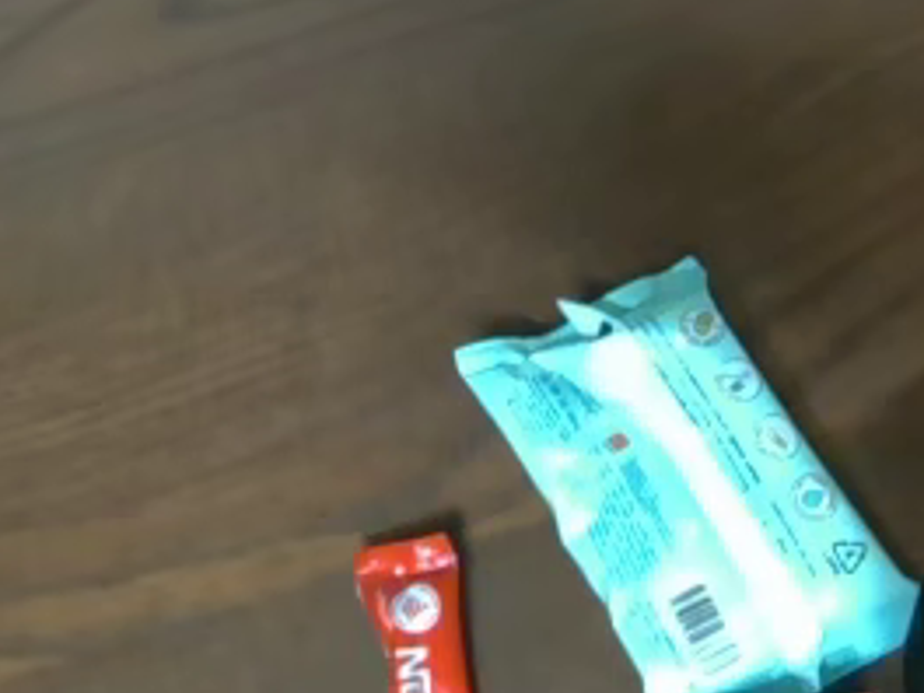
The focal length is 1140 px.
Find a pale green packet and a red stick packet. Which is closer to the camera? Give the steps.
Pale green packet: pixel (750, 582), depth ≈ 32.0 cm
Red stick packet: pixel (407, 568), depth ≈ 36.5 cm
Compare the depths: 32.0 < 36.5
Closer: pale green packet
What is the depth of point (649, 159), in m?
0.40
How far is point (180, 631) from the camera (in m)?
0.39
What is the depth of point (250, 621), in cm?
37.9
